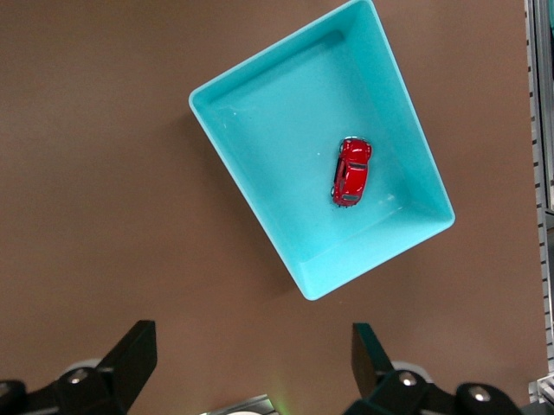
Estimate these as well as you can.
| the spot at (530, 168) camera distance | 0.507 m |
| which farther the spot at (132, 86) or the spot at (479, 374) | the spot at (479, 374) |
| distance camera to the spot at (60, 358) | 0.492 m |
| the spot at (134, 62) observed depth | 0.416 m |
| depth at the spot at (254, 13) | 0.427 m |
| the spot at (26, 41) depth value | 0.401 m |
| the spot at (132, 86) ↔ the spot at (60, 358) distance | 0.409 m |
